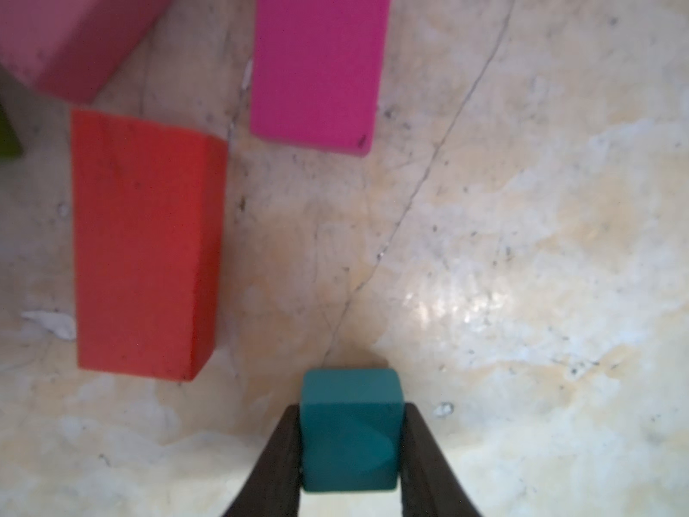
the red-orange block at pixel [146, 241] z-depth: 69 millimeters.
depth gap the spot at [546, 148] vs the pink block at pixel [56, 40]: 24 millimeters.
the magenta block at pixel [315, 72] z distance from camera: 64 millimeters.
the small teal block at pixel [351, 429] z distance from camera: 83 millimeters.
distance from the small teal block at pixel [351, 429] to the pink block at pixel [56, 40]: 110 millimeters.
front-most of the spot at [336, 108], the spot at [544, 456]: The spot at [336, 108].
